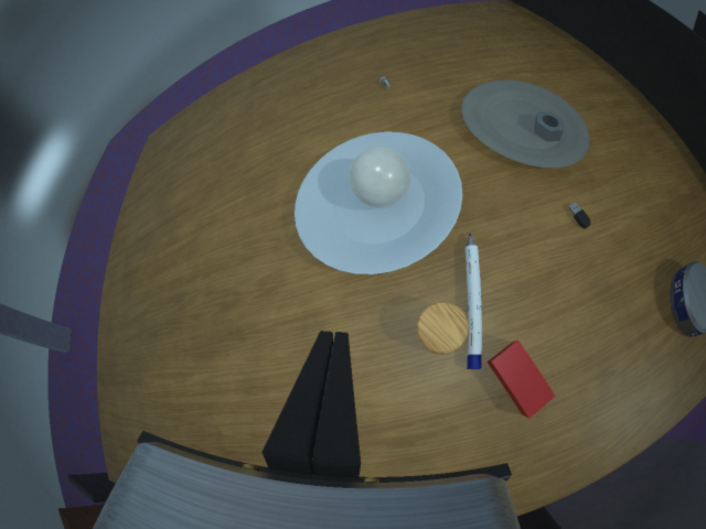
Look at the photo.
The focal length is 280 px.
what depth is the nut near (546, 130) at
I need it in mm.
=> The camera is 266 millimeters from the nut near (546, 130).
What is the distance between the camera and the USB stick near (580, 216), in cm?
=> Its depth is about 23.1 centimeters.
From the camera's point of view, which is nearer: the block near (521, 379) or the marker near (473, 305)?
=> The block is nearer the lens.
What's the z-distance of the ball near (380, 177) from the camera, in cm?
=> Around 25.5 centimeters.
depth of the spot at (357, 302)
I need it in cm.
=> The spot at (357, 302) sits about 28.4 centimeters away.
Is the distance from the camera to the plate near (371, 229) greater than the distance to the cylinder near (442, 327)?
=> yes
